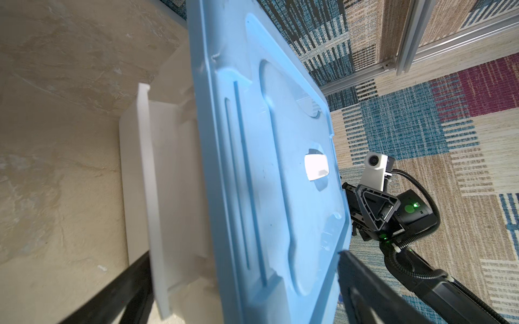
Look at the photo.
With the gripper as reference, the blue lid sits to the right.
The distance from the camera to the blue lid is 4 inches.
